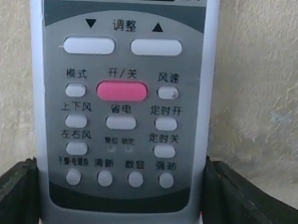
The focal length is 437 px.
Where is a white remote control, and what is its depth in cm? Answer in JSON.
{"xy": [127, 43], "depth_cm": 12.3}
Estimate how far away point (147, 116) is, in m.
0.129
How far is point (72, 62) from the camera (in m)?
0.125
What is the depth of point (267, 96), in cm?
15.3
